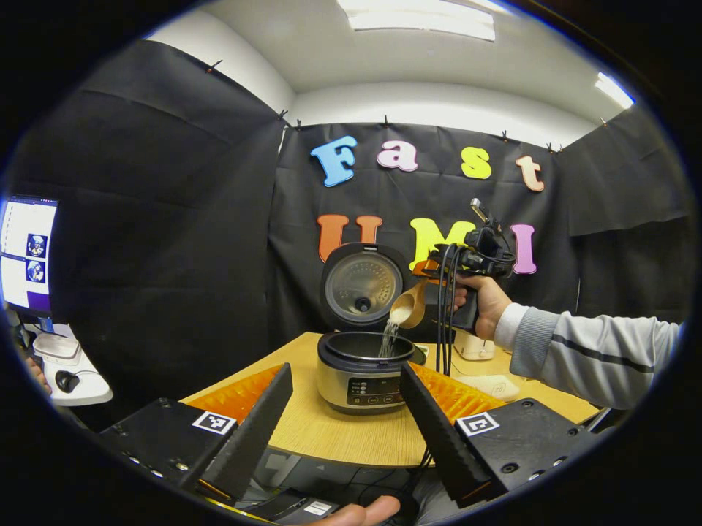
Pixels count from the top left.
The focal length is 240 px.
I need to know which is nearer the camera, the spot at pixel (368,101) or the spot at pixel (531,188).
the spot at pixel (531,188)
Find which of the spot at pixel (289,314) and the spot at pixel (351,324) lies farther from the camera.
the spot at pixel (289,314)
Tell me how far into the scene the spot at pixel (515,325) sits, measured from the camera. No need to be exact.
roughly 24 cm
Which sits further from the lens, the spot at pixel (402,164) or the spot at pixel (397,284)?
the spot at pixel (402,164)
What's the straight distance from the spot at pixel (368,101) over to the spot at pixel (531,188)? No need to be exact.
roughly 152 cm
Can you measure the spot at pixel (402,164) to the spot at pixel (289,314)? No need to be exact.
roughly 107 cm
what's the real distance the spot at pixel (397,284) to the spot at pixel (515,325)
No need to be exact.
roughly 36 cm
